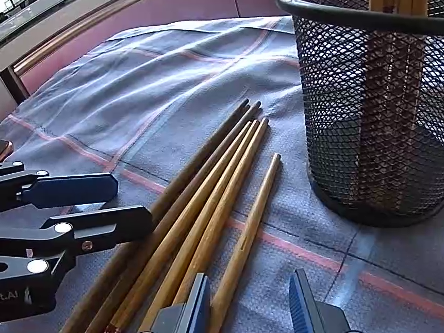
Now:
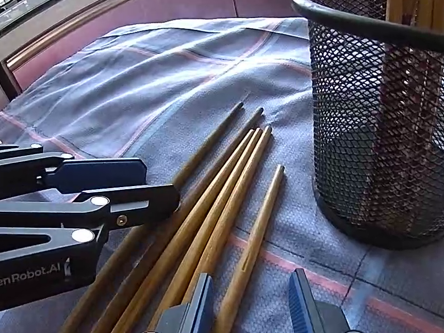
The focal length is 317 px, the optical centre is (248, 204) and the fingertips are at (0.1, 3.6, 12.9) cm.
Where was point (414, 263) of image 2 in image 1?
[404, 240]
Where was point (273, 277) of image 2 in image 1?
[270, 255]
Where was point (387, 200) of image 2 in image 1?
[374, 178]
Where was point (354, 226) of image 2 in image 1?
[345, 205]
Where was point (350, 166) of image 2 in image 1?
[343, 153]
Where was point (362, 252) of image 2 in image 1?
[353, 230]
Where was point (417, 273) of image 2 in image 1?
[407, 250]
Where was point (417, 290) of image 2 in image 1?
[408, 266]
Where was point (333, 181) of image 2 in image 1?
[326, 166]
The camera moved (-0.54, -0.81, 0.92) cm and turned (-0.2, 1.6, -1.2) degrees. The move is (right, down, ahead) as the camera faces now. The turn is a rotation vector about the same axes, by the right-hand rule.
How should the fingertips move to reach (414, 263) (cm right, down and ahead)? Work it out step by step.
Same point in image 1: (404, 240)
Lens distortion: too large to triangulate
Depth by eye ≈ 12.0 cm
Right of the camera ≈ 7.1 cm
Down from the camera ≈ 2.5 cm
Offset = (right, down, depth) - fingertips = (7.1, 2.5, 12.0) - (0.1, 3.6, 12.9) = (7.0, -1.1, -0.9) cm
Between the fingers? no
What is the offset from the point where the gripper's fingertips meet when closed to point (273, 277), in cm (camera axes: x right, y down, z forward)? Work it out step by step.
Same point in image 1: (270, 255)
Lens distortion: small
Corrected for the turn = (270, 255) rotated by (0.2, -1.6, 1.2) degrees = (260, 254)
Shift in y = 254 - 277 = -23 px
Pixels from centre = 254 - 204 = 50 px
Depth = (focal length × move down - pixels from centre × move ahead) / shift = (317 × (-0.81) - 50 × 0.92) / (-23) = (-256.77 - 46) / (-23) = -302.77 / (-23) = 13.2 cm
Right of the camera = (x - centre x) × depth / focal length = (273 - 248) × 13.2 / 317 = 1.0 cm
Down from the camera = (y - centre y) × depth / focal length = (277 - 204) × 13.2 / 317 = 3.0 cm
Offset = (right, down, depth) - fingertips = (1.0, 3.0, 13.2) - (0.1, 3.6, 12.9) = (0.9, -0.6, 0.3) cm
Between the fingers? yes
